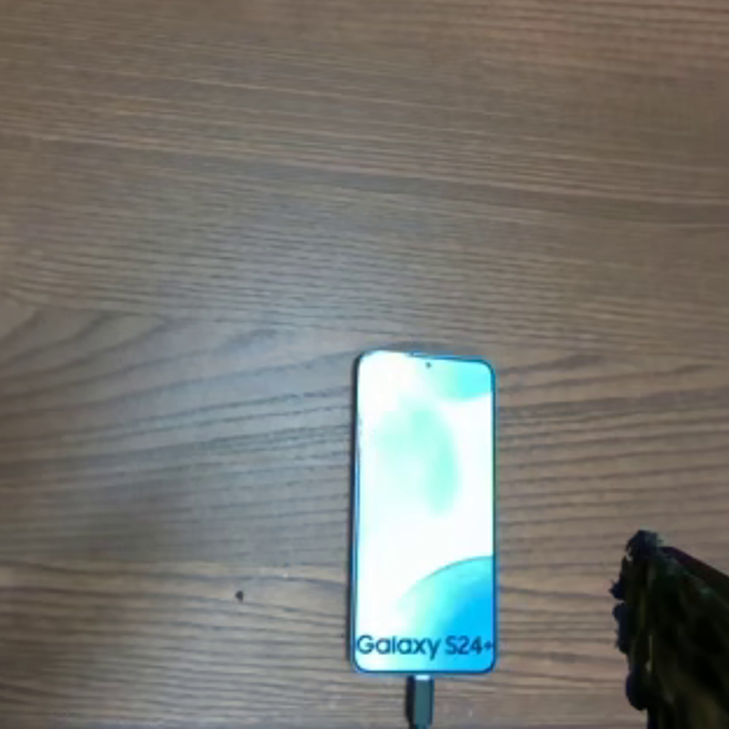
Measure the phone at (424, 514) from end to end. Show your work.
Physical span ≈ 15.6 cm
Edges: (424, 353), (424, 671)
Span in the image = 671 − 353 = 318 px
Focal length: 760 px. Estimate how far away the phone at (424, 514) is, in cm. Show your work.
Distance = focal length × physical span ÷ span in the image = 760 × 15.6 ÷ 318 = 37.3 cm
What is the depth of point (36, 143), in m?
0.394
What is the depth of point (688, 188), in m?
0.458
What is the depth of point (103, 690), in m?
0.349
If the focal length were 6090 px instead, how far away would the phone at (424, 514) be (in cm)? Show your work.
Distance = focal length × physical span ÷ span in the image = 6090 × 15.6 ÷ 318 = 298.8 cm
